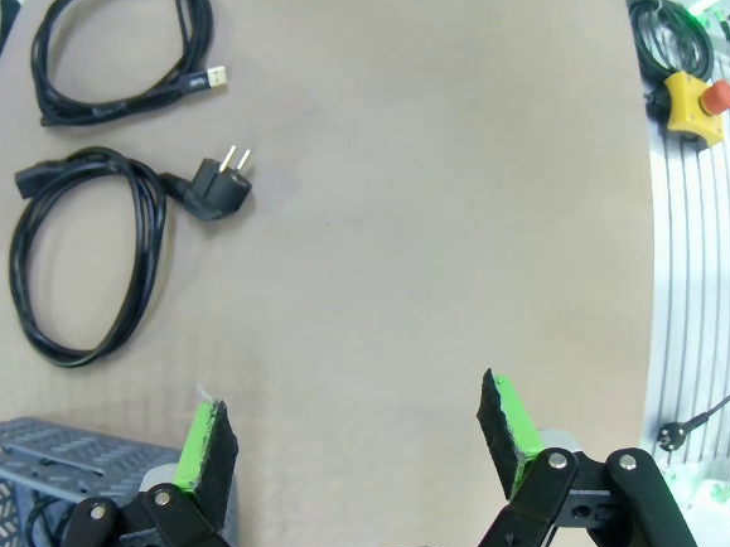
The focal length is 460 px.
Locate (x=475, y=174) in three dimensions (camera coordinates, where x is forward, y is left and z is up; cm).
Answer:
(31.9, -8.0, 7.2)

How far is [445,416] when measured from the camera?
295mm

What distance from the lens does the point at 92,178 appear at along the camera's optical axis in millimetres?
302

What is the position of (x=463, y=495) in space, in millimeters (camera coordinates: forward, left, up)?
(287, -69, -154)

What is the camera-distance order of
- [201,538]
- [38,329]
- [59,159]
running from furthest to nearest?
[59,159]
[38,329]
[201,538]

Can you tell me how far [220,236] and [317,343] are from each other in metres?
0.099

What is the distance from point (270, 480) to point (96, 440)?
4.95 inches

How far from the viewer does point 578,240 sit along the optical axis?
0.317 m

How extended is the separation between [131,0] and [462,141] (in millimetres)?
318

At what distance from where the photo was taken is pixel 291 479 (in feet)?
0.933

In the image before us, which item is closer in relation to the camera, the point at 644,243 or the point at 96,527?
the point at 96,527

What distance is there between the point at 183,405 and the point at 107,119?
22.4cm

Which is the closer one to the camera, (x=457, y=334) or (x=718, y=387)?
(x=457, y=334)

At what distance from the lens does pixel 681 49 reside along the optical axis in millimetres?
457

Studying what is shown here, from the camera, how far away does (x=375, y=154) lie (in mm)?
316

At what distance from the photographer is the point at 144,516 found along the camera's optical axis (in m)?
0.086

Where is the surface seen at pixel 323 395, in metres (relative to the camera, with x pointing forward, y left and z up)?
(0.293, 0.027, -0.080)

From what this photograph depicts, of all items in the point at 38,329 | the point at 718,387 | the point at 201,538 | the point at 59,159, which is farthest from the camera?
the point at 718,387

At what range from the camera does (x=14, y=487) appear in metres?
0.271

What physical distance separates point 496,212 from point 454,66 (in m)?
0.122

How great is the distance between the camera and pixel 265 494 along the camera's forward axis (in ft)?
0.925

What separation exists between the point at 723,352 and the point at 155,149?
650mm
